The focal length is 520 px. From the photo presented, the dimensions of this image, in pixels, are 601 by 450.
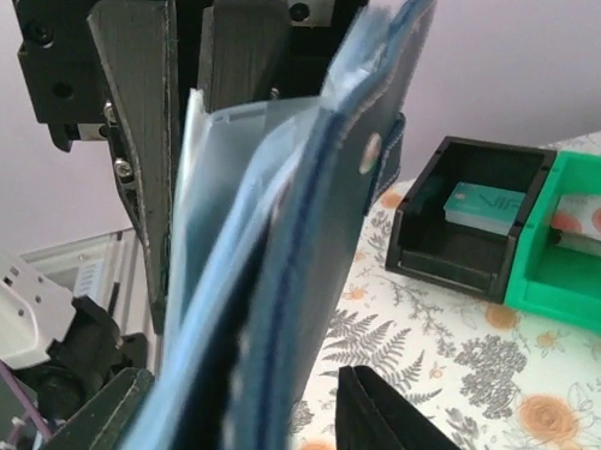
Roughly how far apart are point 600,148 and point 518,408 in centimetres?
38.8

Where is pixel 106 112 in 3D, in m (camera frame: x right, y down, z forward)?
(-0.057, -0.033, 0.145)

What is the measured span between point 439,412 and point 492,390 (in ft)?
0.165

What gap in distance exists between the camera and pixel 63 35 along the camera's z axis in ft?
0.431

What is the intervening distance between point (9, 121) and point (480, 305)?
0.596 metres

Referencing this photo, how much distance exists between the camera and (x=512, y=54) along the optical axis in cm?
66.9

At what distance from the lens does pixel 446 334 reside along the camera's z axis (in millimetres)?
526

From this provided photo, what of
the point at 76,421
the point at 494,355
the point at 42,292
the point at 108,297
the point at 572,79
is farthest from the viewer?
the point at 572,79

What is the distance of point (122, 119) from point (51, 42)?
0.045 meters

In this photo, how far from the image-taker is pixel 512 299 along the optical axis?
50.2 centimetres

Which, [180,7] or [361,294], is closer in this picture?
[180,7]

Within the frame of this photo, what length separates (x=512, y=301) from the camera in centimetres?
50.3

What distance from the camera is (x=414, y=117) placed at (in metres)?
0.704

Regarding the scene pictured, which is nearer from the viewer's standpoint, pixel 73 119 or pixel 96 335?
pixel 73 119

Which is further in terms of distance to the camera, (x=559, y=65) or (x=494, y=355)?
(x=559, y=65)

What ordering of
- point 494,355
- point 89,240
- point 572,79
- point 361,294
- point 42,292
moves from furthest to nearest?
point 89,240, point 572,79, point 361,294, point 494,355, point 42,292

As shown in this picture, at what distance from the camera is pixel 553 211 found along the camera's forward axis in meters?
0.553

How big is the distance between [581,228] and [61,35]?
0.537 m

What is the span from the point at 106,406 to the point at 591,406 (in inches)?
18.70

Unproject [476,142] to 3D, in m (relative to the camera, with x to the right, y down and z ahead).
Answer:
(0.200, -0.096, 0.616)

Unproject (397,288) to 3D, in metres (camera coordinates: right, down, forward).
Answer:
(0.103, 0.069, 0.580)

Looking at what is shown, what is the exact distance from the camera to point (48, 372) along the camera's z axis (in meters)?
0.410

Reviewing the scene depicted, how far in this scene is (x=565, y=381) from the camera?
1.544 feet
